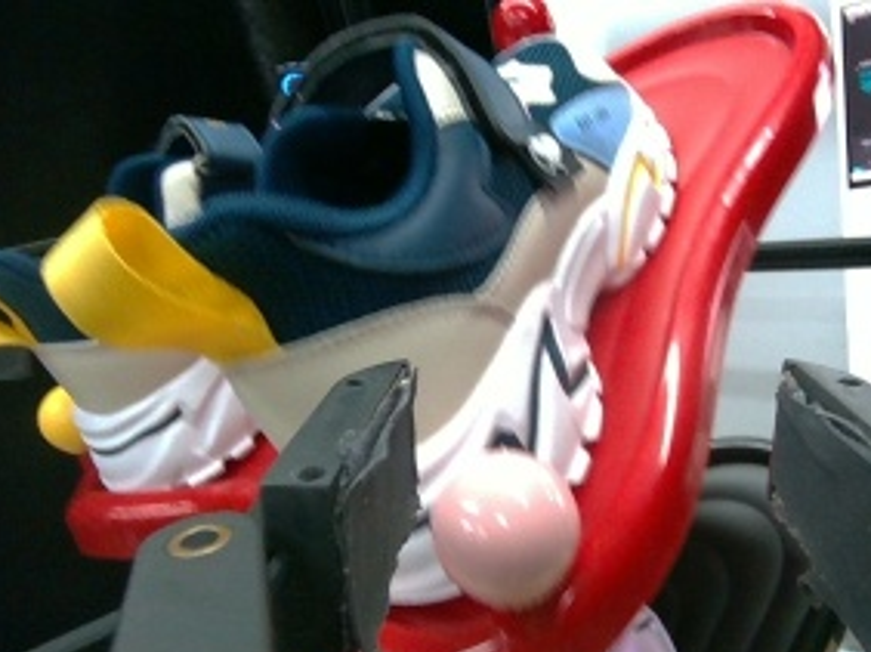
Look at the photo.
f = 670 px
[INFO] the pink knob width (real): 2.9 cm.
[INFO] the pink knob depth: 12.8 cm.
